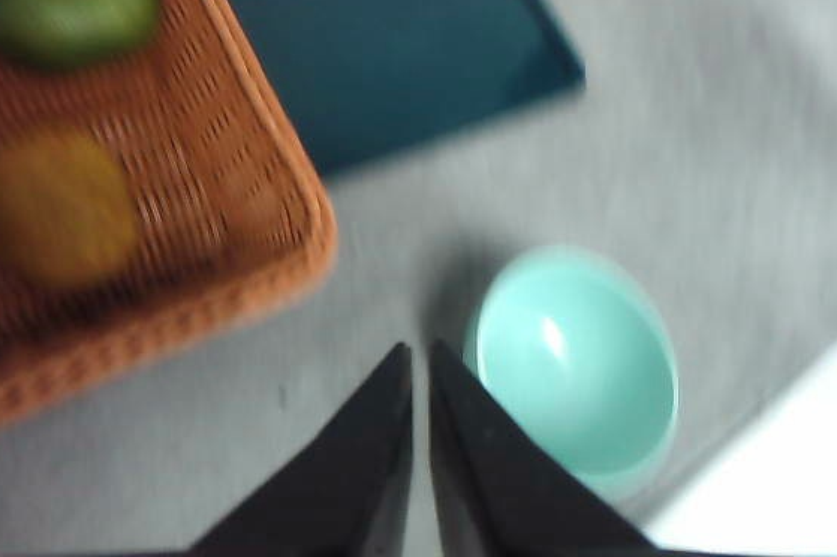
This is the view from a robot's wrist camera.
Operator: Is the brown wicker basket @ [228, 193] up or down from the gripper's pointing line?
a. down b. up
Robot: a. down
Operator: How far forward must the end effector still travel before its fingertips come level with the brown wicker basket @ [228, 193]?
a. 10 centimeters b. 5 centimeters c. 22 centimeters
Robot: c. 22 centimeters
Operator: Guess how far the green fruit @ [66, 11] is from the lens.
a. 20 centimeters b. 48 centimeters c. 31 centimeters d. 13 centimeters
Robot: c. 31 centimeters
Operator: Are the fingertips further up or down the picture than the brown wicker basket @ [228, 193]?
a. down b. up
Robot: a. down
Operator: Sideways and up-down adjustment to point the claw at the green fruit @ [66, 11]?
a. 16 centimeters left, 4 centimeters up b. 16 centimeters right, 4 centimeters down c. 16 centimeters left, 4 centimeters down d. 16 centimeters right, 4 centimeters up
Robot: a. 16 centimeters left, 4 centimeters up
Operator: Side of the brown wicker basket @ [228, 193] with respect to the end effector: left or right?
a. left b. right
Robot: a. left
